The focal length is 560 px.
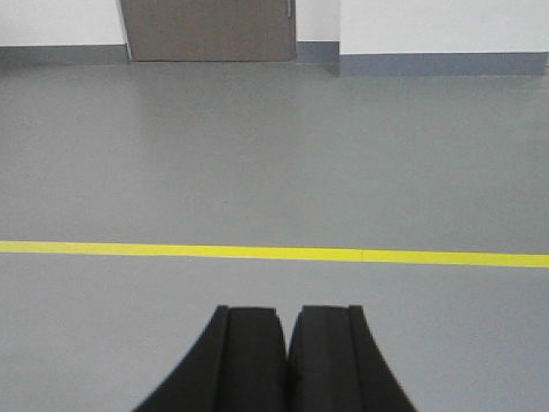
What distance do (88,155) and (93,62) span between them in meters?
1.150

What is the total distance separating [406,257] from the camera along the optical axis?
5.069 ft

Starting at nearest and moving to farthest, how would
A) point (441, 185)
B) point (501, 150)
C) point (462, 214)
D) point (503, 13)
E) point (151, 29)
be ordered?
1. point (462, 214)
2. point (441, 185)
3. point (501, 150)
4. point (503, 13)
5. point (151, 29)

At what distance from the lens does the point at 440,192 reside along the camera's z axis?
1.817 meters

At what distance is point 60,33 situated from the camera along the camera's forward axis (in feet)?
10.230

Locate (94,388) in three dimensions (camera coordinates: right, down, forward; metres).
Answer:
(-0.388, 0.394, 1.246)

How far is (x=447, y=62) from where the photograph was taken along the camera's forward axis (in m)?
2.647

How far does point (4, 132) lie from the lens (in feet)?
8.067

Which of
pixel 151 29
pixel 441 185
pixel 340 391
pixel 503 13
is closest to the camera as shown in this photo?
pixel 340 391

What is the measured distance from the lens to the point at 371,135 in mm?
2195

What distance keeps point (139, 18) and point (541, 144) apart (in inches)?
82.39

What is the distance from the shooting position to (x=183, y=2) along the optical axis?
2.941 m

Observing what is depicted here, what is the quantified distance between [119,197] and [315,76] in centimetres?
127.9

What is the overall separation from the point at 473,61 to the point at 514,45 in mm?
183

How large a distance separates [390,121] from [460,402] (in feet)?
4.509

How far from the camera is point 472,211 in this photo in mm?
1709

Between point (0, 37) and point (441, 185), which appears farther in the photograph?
point (0, 37)

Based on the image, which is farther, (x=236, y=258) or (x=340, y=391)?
(x=236, y=258)

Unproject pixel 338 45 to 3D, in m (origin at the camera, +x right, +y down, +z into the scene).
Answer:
(0.330, -0.827, 2.902)

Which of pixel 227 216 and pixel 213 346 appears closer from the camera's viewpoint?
pixel 213 346

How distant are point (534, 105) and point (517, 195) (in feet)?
2.445

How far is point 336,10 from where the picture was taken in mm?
2829

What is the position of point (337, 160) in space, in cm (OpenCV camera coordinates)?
(22.8, -16.7, 204.8)
